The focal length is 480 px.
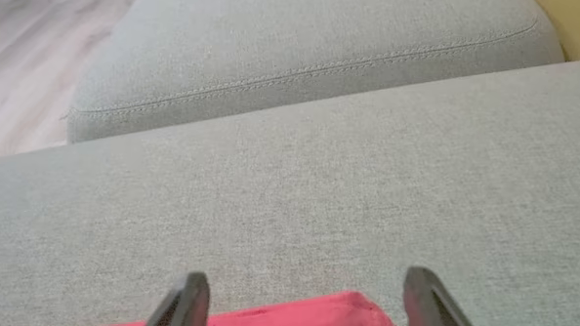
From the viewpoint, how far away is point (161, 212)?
10.58 inches

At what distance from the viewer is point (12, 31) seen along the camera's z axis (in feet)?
7.74

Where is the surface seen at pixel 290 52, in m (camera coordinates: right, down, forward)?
(0.001, -0.113, 0.530)

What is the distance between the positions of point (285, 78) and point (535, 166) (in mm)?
316

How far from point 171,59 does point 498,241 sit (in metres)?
0.45

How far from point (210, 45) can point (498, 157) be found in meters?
0.39

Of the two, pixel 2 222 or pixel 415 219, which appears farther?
pixel 2 222

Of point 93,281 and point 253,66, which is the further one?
point 253,66

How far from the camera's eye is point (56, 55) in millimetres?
1920

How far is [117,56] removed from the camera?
1.986ft

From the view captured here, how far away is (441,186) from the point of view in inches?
9.47

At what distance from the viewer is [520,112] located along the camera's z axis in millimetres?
290

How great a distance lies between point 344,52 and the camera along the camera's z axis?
0.52m

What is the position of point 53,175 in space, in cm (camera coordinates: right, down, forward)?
(-16.6, 0.9, 34.4)

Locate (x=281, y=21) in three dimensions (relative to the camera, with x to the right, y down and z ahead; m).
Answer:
(-0.009, -0.153, 0.569)

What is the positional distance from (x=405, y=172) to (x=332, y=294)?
3.58 inches

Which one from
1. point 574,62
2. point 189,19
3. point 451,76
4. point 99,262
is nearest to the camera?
point 99,262

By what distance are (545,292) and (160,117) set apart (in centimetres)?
43.8

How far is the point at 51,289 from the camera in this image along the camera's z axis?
0.23 m

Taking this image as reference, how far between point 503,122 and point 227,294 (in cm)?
18.9

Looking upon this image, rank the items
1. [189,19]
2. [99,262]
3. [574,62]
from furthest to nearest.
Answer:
[189,19] → [574,62] → [99,262]

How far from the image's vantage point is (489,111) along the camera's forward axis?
0.30 metres

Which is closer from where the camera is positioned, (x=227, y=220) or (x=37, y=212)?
(x=227, y=220)
